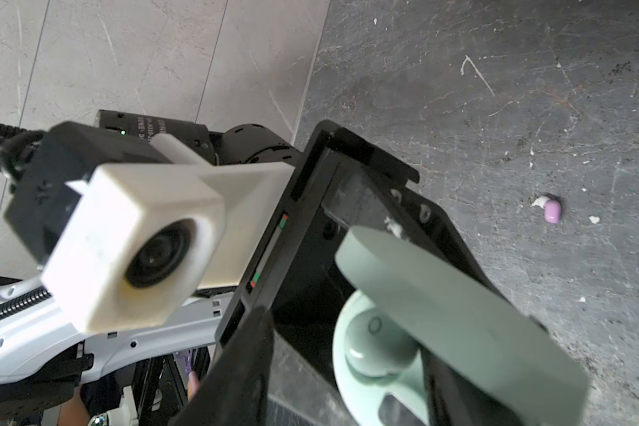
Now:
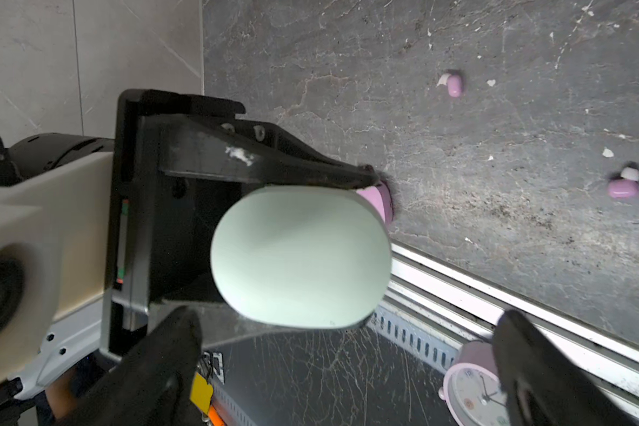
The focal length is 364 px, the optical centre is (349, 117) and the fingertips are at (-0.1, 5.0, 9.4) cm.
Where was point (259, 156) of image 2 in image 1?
[412, 242]
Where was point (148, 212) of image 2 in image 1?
[298, 237]
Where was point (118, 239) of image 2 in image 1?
[266, 247]
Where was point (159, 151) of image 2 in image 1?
[328, 187]
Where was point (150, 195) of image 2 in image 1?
[305, 223]
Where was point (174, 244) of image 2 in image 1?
[306, 280]
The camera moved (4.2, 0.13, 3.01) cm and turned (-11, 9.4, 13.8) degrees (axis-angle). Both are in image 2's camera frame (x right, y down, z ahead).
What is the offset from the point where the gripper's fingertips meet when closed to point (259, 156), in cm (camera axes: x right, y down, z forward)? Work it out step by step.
In image 1: (412, 242)
Lens distortion: small
Without the rotation = (412, 242) rotated by (11, -9.4, -13.8) degrees = (369, 156)
Parallax in x = 369 - 259 = 110 px
Pixels from centre = 369 - 349 = 20 px
Depth = (focal length * move right - pixels from centre * move ahead) / parallax = (364 * 4.2 - 20 * 3.01) / 110 = (1528.8 - 60.2) / 110 = 1468.6 / 110 = 13.4 cm
Right of the camera = (x - centre x) * depth / focal length = (259 - 349) * 13.4 / 364 = -3.3 cm
Down from the camera = (y - centre y) * depth / focal length = (156 - 117) * 13.4 / 364 = 1.4 cm
From the fingertips = (right, down, depth) - fingertips = (-3.3, 1.4, 13.4) - (-0.1, 5.0, 9.4) = (-3.2, -3.6, 4.0) cm
Between the fingers? no
